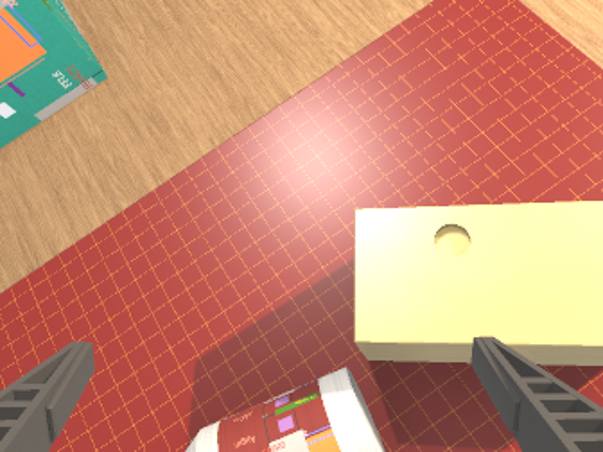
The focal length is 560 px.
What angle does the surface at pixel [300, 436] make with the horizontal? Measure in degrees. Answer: 8
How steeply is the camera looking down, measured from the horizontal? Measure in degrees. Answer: 68
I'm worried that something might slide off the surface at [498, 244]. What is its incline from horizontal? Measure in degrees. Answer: 0
